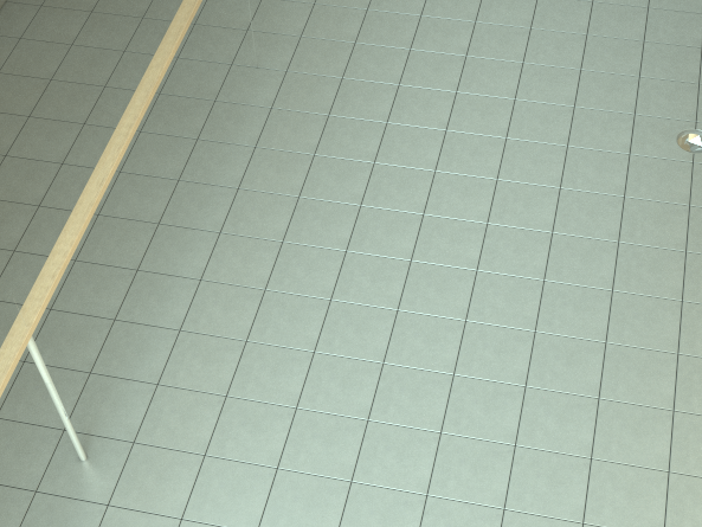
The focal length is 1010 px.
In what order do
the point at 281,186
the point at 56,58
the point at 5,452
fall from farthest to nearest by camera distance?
the point at 56,58 → the point at 281,186 → the point at 5,452

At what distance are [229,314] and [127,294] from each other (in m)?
0.52

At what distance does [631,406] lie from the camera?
14.3ft

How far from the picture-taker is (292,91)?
5.93 metres

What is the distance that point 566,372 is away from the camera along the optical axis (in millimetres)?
4505

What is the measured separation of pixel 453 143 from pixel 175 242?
1568 mm

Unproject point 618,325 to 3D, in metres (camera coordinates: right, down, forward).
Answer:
(1.23, 0.29, 4.69)

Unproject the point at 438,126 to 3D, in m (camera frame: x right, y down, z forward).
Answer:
(0.47, -0.71, 5.69)

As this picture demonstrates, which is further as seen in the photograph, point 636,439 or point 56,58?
point 56,58

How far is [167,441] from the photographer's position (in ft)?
14.1

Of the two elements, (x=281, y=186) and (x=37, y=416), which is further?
(x=281, y=186)

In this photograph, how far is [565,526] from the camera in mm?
3955

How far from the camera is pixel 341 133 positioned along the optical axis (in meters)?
5.67

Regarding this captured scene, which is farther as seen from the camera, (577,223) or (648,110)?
(648,110)

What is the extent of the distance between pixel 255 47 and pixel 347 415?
2664 millimetres

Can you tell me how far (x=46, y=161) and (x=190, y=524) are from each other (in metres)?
2.41

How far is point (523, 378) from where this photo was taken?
177 inches

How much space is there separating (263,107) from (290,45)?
1.82 feet

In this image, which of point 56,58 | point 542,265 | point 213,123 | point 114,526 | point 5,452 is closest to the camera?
point 114,526

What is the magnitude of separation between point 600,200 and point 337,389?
175 cm

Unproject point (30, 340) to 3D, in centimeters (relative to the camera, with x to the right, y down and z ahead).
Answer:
(-116, 28, 368)

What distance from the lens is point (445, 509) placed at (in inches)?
158

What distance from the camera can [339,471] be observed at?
417 centimetres
